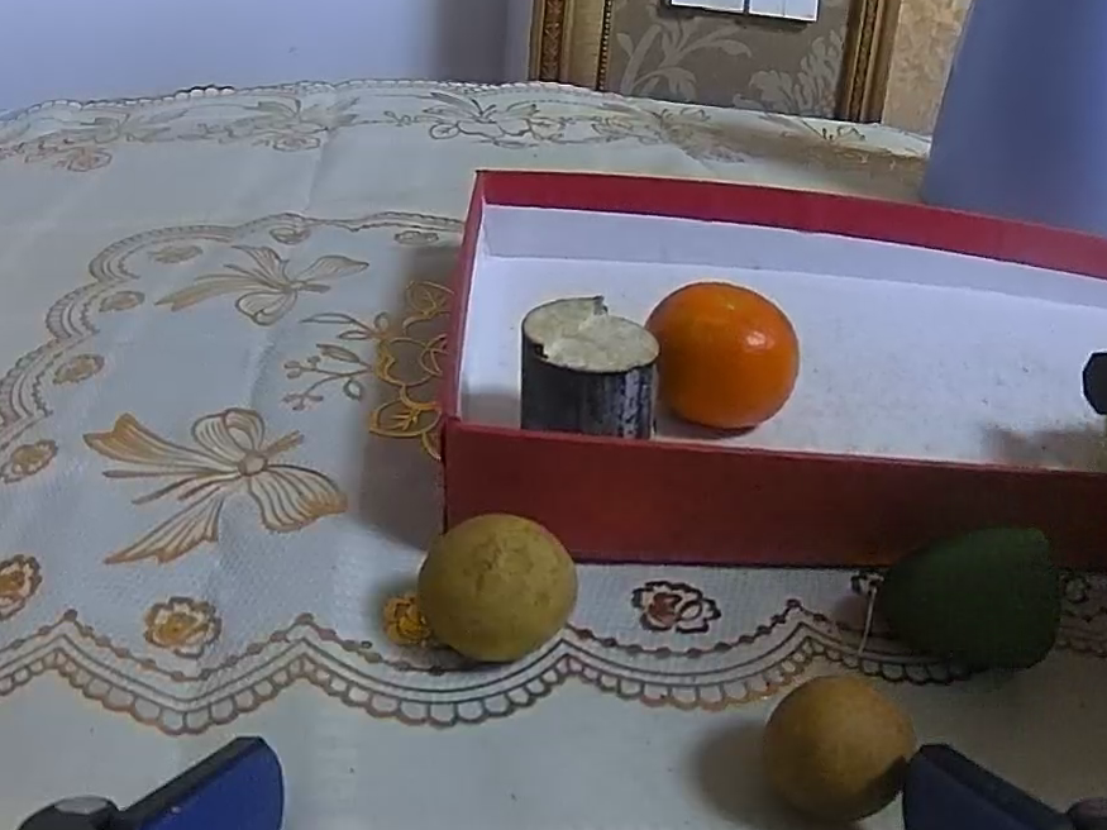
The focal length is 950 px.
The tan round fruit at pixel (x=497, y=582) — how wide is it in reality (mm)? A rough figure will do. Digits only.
29
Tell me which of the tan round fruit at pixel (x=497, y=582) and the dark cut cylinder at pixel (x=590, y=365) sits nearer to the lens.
tan round fruit
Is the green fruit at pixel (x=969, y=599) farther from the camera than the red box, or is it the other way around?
red box
